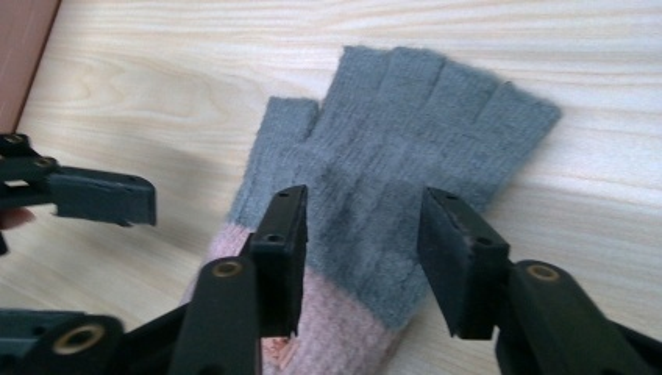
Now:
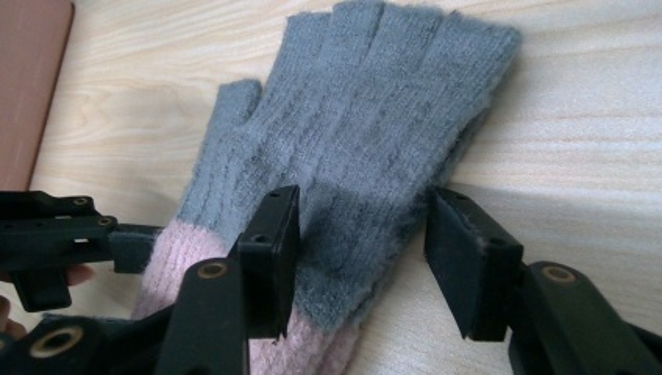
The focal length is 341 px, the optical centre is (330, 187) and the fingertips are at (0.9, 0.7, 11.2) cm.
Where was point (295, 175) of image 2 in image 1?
[360, 196]
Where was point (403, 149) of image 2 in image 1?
[464, 189]
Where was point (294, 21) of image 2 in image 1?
[351, 51]
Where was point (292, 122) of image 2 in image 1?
[357, 148]
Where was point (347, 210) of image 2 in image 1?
[413, 233]
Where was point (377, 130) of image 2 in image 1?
[439, 169]
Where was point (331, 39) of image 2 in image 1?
[393, 79]
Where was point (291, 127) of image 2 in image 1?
[356, 152]
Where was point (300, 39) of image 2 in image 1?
[358, 71]
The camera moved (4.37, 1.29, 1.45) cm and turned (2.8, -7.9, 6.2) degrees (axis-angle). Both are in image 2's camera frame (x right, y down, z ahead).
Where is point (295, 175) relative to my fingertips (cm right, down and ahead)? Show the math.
Match in image 1: (360, 196)
Lens distortion: small
Corrected for the turn = (360, 196) rotated by (-2.8, 7.9, -6.2) degrees = (410, 207)
Disparity in x = 410 - 295 = 115 px
Pixels from centre = 410 - 330 = 80 px
Depth = (focal length · move right - pixels from centre · move ahead) / disparity = (341 · 4.37 - 80 · 1.45) / 115 = (1490.17 - 116) / 115 = 1374.17 / 115 = 11.9 cm
Right of the camera = (x - centre x) · depth / focal length = (295 - 330) · 11.9 / 341 = -1.2 cm
Down from the camera = (y - centre y) · depth / focal length = (175 - 187) · 11.9 / 341 = -0.4 cm
Offset = (right, down, depth) - fingertips = (-1.2, -0.4, 11.9) - (0.9, 0.7, 11.2) = (-2.1, -1.1, 0.7) cm
Between the fingers? maybe
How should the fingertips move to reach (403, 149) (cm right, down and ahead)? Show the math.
Match in image 1: (464, 189)
Lens distortion: small
Corrected for the turn = (464, 189) rotated by (-2.8, 7.9, -6.2) degrees = (522, 188)
Disparity in x = 522 - 403 = 119 px
Pixels from centre = 522 - 330 = 192 px
Depth = (focal length · move right - pixels from centre · move ahead) / disparity = (341 · 4.37 - 192 · 1.45) / 119 = (1490.17 - 278.4) / 119 = 1211.77 / 119 = 10.2 cm
Right of the camera = (x - centre x) · depth / focal length = (403 - 330) · 10.2 / 341 = 2.2 cm
Down from the camera = (y - centre y) · depth / focal length = (149 - 187) · 10.2 / 341 = -1.1 cm
Offset = (right, down, depth) - fingertips = (2.2, -1.1, 10.2) - (0.9, 0.7, 11.2) = (1.3, -1.8, -1.0) cm
Between the fingers? no
